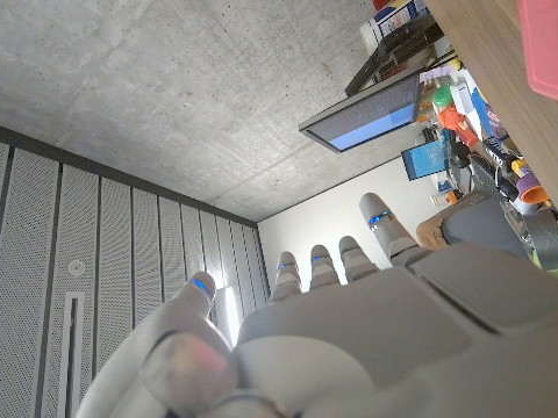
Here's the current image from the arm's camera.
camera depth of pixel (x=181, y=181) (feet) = 6.1
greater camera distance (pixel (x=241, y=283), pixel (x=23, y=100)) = pixel (x=241, y=283)
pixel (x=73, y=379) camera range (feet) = 3.3
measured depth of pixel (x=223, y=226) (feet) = 7.7
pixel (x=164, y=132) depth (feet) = 4.6
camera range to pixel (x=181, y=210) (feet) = 6.4
